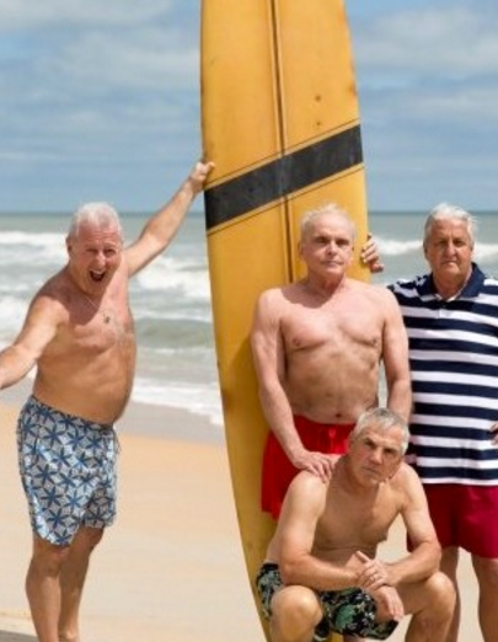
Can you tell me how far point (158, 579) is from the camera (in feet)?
22.6

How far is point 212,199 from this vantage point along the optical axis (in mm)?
5474

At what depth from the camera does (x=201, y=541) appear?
7.69m

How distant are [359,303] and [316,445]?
0.46 metres

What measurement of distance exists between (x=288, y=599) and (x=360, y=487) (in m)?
0.38

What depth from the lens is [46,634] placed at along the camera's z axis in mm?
4973

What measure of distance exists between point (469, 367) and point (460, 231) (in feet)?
1.38

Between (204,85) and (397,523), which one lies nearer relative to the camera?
(204,85)

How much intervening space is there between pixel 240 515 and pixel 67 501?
0.73 m

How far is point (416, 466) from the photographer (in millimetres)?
4935

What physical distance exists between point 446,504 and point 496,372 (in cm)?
44

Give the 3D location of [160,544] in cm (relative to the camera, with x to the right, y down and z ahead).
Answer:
(-43, 107, 762)

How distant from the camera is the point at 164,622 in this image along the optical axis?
6171mm

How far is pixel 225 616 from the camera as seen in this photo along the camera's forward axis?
6.29 metres

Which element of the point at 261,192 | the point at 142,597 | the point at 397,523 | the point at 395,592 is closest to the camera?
the point at 395,592

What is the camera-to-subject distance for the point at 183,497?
8792 mm

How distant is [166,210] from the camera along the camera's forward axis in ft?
17.3

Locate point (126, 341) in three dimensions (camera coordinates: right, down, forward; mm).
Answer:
(-388, 64, 4999)

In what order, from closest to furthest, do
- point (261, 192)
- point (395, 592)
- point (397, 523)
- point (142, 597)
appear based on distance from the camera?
1. point (395, 592)
2. point (261, 192)
3. point (142, 597)
4. point (397, 523)

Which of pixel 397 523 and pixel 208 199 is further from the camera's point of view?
pixel 397 523

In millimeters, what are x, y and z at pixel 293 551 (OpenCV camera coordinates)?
(126, 655, 4492)

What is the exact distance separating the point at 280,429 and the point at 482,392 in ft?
2.13
